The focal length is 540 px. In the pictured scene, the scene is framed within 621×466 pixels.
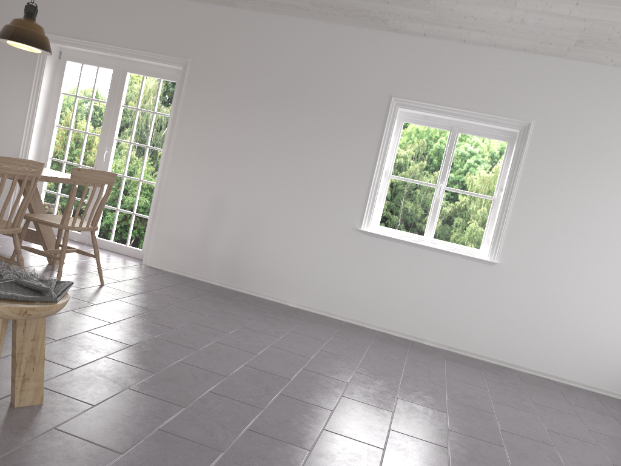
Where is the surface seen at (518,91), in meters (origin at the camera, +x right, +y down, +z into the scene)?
(1.77, -1.20, 4.57)

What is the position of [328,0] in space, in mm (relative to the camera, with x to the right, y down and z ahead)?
(163, -2046, 4743)

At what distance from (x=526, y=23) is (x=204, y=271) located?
3.58 meters

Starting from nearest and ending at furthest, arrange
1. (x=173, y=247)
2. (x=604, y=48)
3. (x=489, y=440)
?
1. (x=489, y=440)
2. (x=604, y=48)
3. (x=173, y=247)

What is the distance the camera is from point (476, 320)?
185 inches

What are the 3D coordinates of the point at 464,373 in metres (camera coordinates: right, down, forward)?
(1.19, 1.08, 4.13)

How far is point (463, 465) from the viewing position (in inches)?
100

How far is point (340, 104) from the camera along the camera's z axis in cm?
492

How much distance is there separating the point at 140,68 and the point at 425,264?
11.6 ft

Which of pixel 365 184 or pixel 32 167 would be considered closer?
pixel 32 167

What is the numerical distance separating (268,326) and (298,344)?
0.40 meters

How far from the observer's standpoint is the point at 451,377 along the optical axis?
3.94m

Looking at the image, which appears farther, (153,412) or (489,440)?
(489,440)

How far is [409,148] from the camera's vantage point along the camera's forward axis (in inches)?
197

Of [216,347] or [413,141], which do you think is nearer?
[216,347]

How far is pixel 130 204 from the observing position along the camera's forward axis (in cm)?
569

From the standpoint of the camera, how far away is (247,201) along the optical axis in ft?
16.9

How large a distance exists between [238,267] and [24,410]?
10.2 feet

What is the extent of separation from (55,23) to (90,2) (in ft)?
1.51

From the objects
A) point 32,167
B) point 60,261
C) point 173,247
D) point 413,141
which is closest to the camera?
point 32,167

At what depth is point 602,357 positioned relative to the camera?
14.6ft

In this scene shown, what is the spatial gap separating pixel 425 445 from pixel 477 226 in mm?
2645

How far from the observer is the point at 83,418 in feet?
7.15
